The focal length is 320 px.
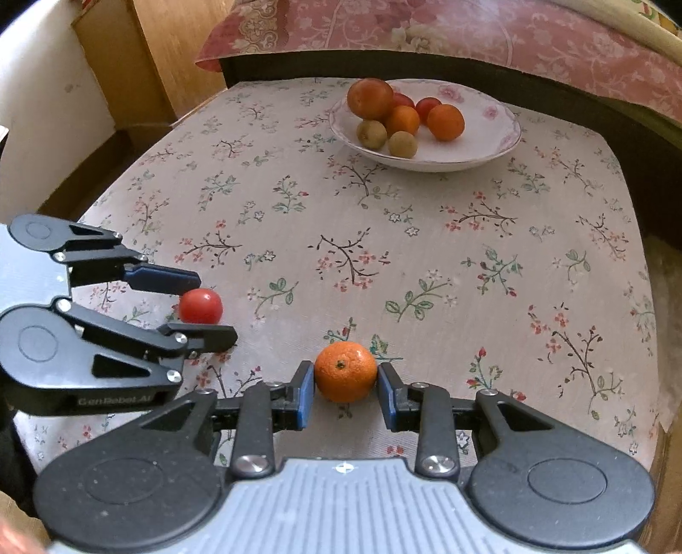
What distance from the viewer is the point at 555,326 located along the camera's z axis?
0.168 metres

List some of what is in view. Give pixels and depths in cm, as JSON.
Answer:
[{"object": "orange", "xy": [345, 370], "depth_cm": 13.4}, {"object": "bowl", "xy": [489, 141], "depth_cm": 25.5}, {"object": "tomato", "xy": [200, 305], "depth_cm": 18.3}]

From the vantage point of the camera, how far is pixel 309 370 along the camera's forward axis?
13.0 centimetres

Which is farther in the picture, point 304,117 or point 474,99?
point 304,117

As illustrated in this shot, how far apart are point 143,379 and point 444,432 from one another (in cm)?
11.1

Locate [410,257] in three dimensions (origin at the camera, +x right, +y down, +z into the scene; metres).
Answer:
(0.045, -0.026, 0.212)

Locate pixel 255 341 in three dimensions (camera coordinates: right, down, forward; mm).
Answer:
(-55, 29, 192)

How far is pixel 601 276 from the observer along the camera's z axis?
178 mm

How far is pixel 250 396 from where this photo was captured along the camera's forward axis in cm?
9.0

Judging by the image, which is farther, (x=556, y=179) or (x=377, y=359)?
(x=556, y=179)

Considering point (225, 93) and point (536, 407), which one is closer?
point (536, 407)

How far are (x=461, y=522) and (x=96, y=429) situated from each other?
0.801 feet

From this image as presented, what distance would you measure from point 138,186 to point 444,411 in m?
0.392

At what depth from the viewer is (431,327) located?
0.183 m

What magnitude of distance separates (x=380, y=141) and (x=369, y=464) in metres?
0.263

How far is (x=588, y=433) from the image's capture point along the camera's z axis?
13.0cm

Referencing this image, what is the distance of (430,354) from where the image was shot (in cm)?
17.4

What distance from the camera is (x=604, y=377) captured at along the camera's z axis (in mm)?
144
